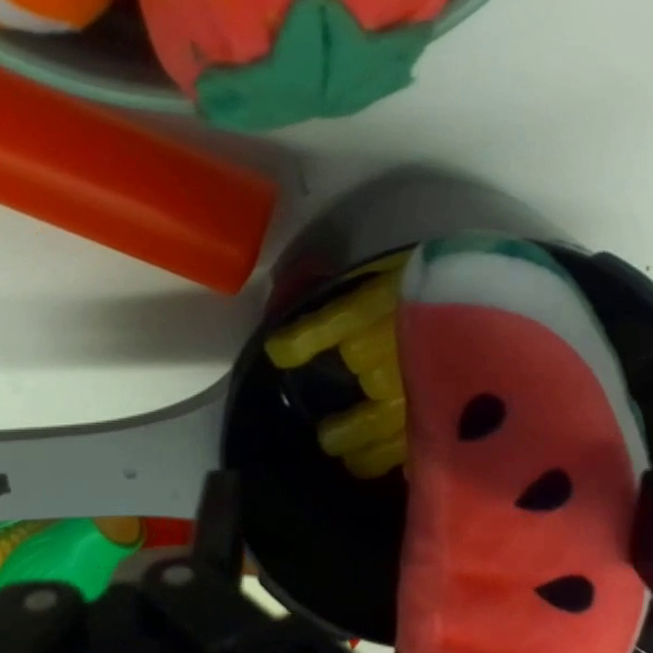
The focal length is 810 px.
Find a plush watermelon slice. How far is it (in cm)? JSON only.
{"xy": [522, 603], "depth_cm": 16.6}
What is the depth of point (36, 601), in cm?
10.9
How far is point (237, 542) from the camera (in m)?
0.133
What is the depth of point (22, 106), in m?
0.214
